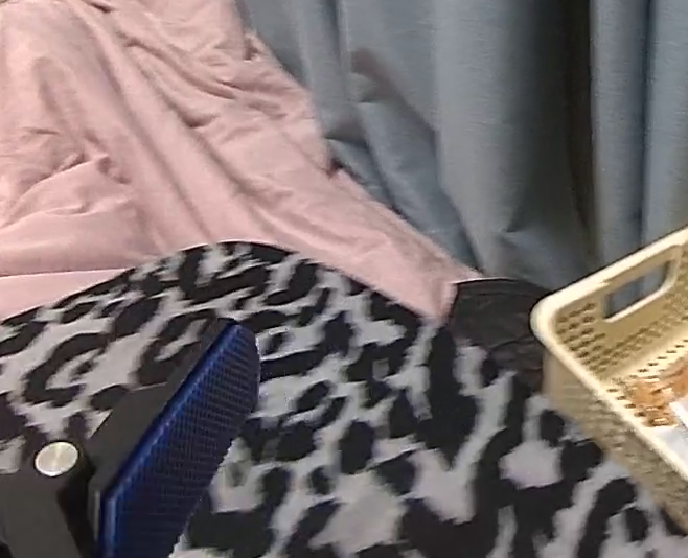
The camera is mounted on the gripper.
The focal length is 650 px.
Which one is more distant from the lens: the point at (287, 284) or the point at (575, 249)?
The point at (575, 249) is farther.
Which one is more distant from the lens: the point at (67, 198) or the point at (490, 303)?
The point at (67, 198) is farther.
Which one is more distant from the lens: the point at (666, 232) or the point at (78, 280)?
The point at (78, 280) is farther.
Tell me if the point at (251, 264) is nearer to the camera than 520 millimetres. (Y/N)
Y
How much is the distance from the point at (287, 284) to the point at (490, 303), in millimetres?
~219 millimetres
